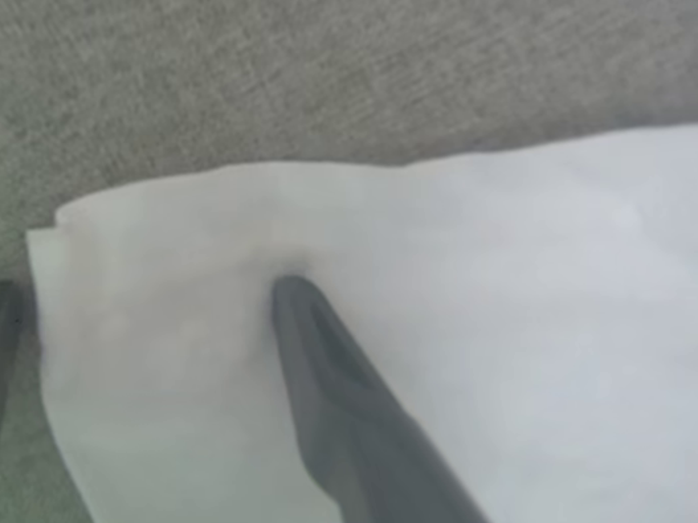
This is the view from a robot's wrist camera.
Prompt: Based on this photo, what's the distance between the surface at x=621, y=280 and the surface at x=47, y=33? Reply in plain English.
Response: Straight-line distance, the surface at x=621, y=280 to the surface at x=47, y=33: 9.5 centimeters.

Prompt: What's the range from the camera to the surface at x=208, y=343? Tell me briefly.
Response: The scene depth at the surface at x=208, y=343 is 9.6 centimeters.

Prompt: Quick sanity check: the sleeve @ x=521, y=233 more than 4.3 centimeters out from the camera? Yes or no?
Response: Yes.

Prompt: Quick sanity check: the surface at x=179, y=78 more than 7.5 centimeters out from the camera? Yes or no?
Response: Yes.

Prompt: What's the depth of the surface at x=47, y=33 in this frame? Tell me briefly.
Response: The scene depth at the surface at x=47, y=33 is 8.6 centimeters.

